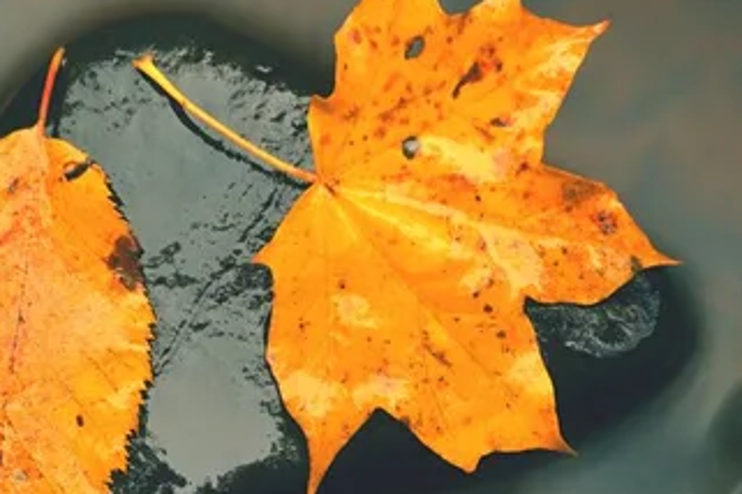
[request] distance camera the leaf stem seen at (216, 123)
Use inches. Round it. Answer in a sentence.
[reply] From the lens, the leaf stem seen at (216, 123) is about 16 inches away.
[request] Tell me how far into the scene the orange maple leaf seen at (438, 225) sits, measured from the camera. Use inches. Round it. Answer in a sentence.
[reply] Seen from the camera, the orange maple leaf seen at (438, 225) lies at a depth of 15 inches.
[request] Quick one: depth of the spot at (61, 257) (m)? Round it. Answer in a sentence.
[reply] From the lens, the spot at (61, 257) is about 0.40 meters away.
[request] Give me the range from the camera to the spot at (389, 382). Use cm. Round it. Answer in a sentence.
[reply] The range from the camera to the spot at (389, 382) is 39 centimeters.
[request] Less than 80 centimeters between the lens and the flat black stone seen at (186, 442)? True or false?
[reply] True
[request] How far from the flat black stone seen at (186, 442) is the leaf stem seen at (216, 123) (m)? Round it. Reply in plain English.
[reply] Straight-line distance, the leaf stem seen at (216, 123) to the flat black stone seen at (186, 442): 0.07 meters.
